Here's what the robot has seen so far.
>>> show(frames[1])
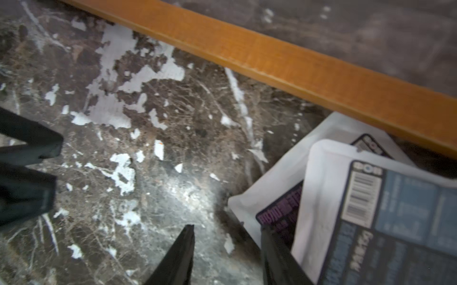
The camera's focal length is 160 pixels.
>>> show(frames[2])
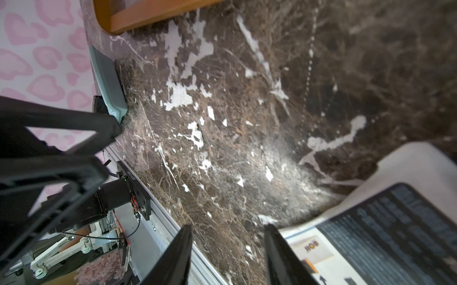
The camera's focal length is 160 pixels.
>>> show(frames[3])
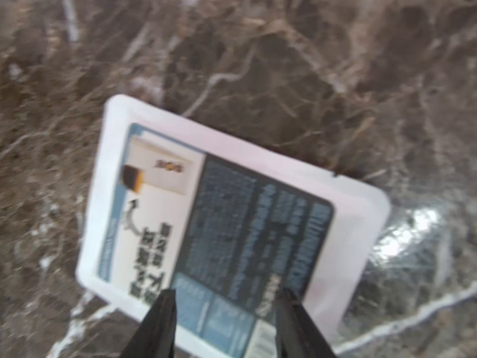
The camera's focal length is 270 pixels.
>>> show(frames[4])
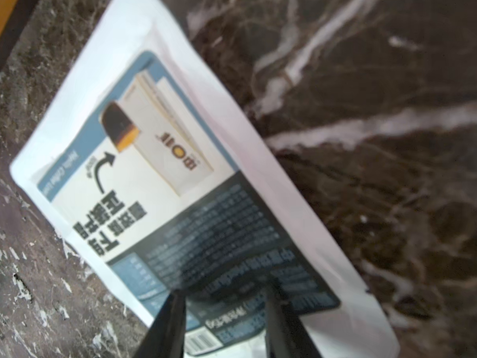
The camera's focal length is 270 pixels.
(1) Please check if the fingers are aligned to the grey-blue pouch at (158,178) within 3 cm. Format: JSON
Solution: {"answer": false}
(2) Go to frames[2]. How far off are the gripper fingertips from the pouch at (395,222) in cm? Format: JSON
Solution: {"answer_cm": 9.3}
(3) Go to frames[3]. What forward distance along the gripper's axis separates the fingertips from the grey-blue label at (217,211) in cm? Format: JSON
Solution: {"answer_cm": 2.9}
